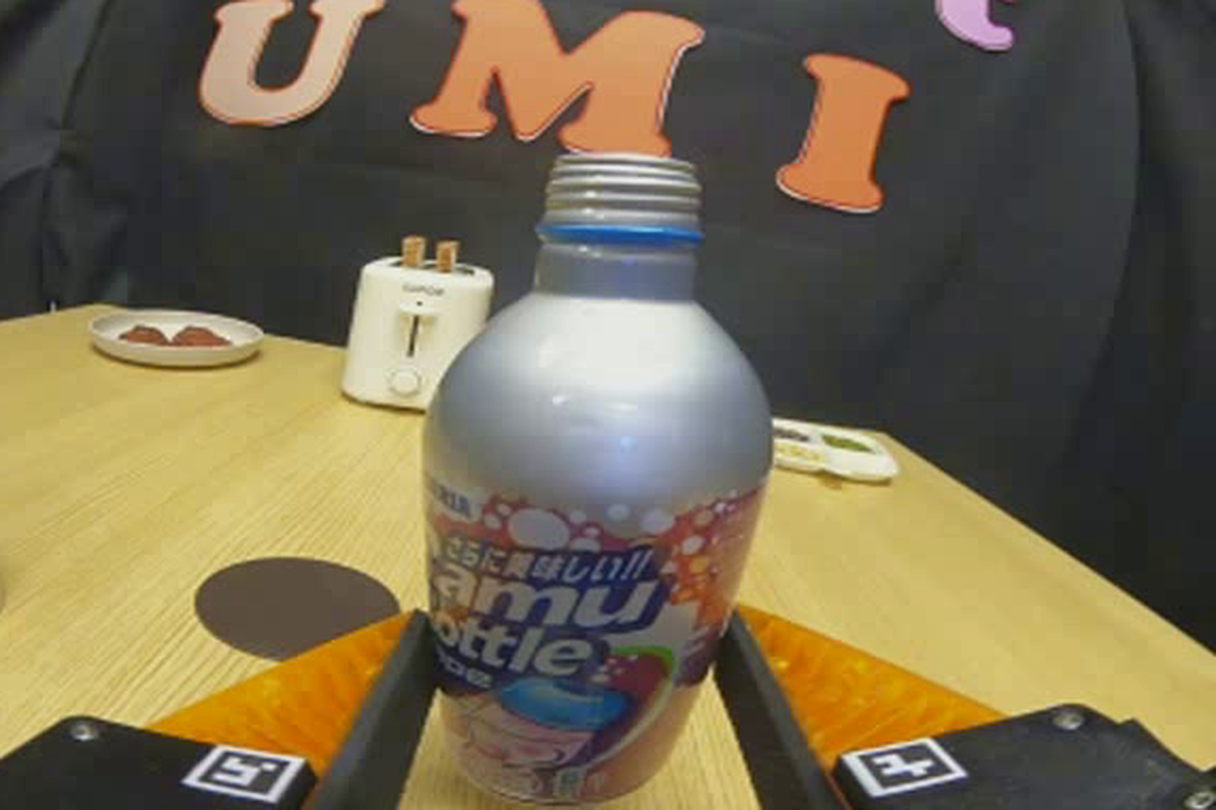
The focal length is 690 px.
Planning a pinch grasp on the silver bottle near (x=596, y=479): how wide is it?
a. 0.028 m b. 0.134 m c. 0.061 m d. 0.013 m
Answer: c.
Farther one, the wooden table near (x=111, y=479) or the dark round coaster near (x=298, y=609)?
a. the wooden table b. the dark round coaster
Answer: a.
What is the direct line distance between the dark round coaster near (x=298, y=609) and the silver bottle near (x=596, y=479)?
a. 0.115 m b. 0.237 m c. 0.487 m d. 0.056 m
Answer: b.
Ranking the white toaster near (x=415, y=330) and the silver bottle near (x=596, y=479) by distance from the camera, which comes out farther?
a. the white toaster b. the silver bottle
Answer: a.
